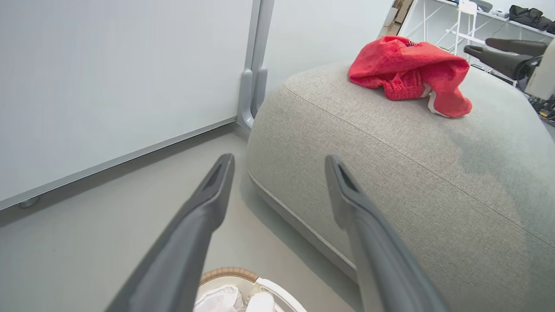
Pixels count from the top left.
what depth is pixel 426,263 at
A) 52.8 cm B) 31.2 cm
B) 31.2 cm
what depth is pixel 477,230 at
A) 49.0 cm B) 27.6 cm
B) 27.6 cm
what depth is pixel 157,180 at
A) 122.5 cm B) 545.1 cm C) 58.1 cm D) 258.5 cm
C) 58.1 cm
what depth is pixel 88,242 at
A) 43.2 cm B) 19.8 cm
A) 43.2 cm
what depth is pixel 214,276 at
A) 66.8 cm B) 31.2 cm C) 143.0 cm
B) 31.2 cm
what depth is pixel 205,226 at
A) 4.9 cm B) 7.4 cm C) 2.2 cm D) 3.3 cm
B) 7.4 cm
